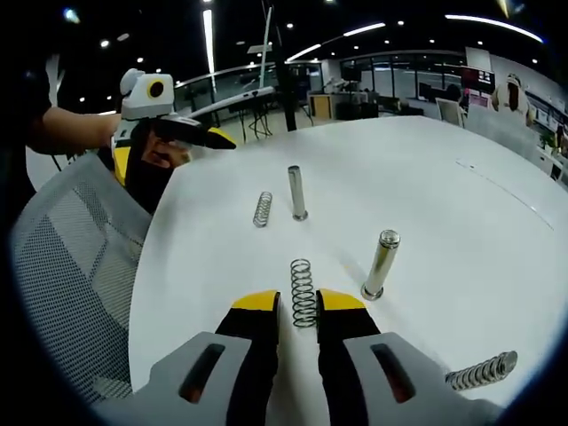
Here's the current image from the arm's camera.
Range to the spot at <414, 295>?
108mm or so.

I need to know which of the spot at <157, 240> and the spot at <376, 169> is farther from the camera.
My answer is the spot at <376, 169>.

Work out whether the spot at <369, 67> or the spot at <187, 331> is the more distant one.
The spot at <369, 67>, by depth.

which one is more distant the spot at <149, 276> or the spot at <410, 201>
The spot at <410, 201> sits farther back.

